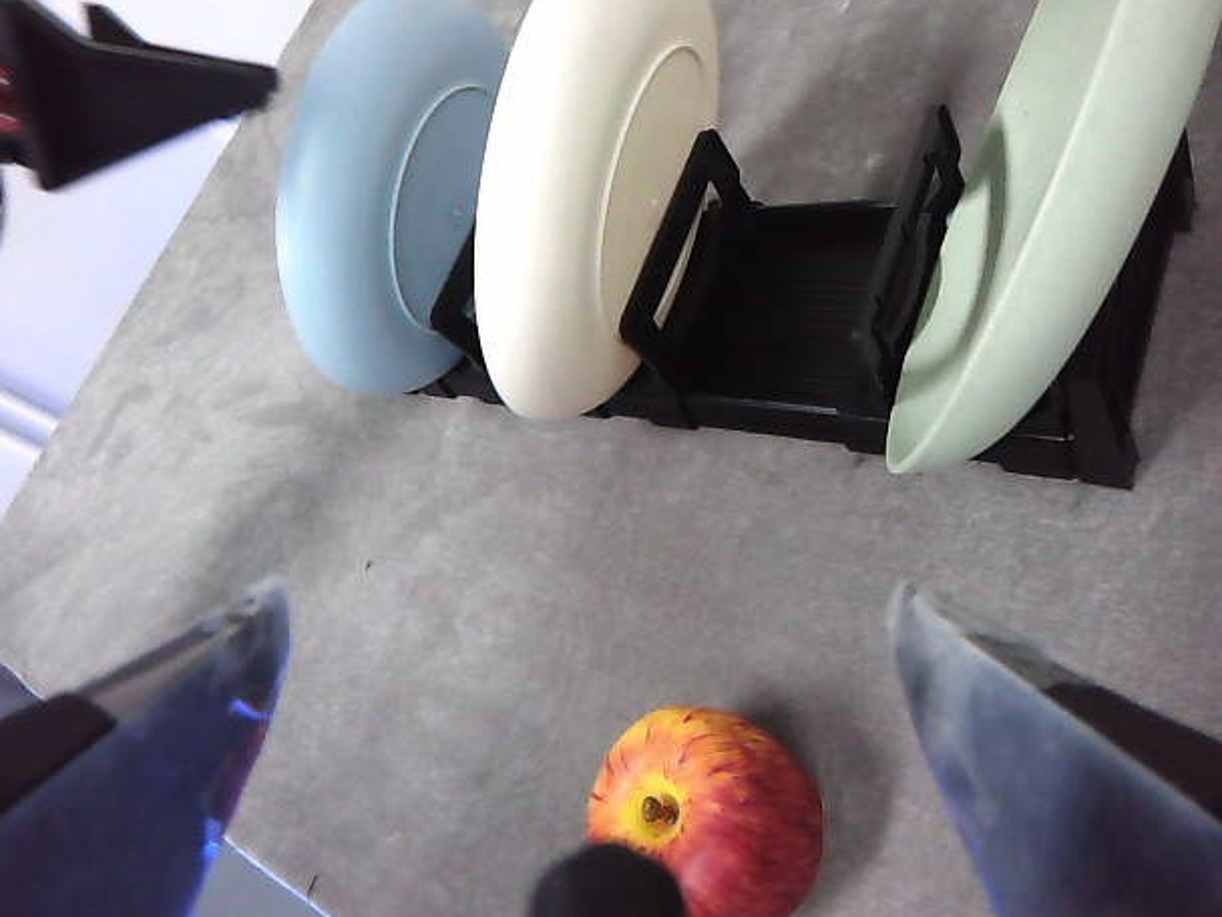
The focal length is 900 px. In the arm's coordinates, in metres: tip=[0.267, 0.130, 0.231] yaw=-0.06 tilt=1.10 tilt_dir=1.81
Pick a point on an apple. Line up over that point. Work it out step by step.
Apple: pixel (702, 791)
Going straight down, the gripper lands at: (938, 887)
Offset right in the picture ~ -0.051 m
Offset up in the picture ~ 0.020 m
Picture right, in the arm's axes = (cos(yaw), sin(yaw)) = (cos(-0.06), sin(-0.06)) = (0.998, -0.060)
Picture up, in the arm's axes = (-sin(yaw), cos(yaw)) = (0.060, 0.998)
Move = offset right * picture right + offset up * picture up = -0.051 * (0.998, -0.060) + 0.020 * (0.060, 0.998) = (-0.050, 0.023) m
Target = tip + move = (0.267, 0.130) + (-0.050, 0.023) = (0.217, 0.153) m
Length of the move = sqrt((-0.050)**2 + 0.023**2) = 0.055 m
Lined up before the move (within 0.02 m)? 0.055 >= 0.02, so no
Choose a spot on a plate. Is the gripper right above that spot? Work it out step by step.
Plate: pixel (607, 97)
Going straight down, the gripper lands at: (938, 887)
Offset right in the picture ~ -0.022 m
Offset up in the picture ~ 0.210 m
Picture right, in the arm's axes = (cos(yaw), sin(yaw)) = (cos(-0.06), sin(-0.06)) = (0.998, -0.060)
Picture up, in the arm's axes = (-sin(yaw), cos(yaw)) = (0.060, 0.998)
Move = offset right * picture right + offset up * picture up = -0.022 * (0.998, -0.060) + 0.210 * (0.060, 0.998) = (-0.009, 0.211) m
Target = tip + move = (0.267, 0.130) + (-0.009, 0.211) = (0.258, 0.341) m
Length of the move = sqrt((-0.009)**2 + 0.211**2) = 0.211 m
Lined up (within 0.02 m)? 0.211 >= 0.02, so no
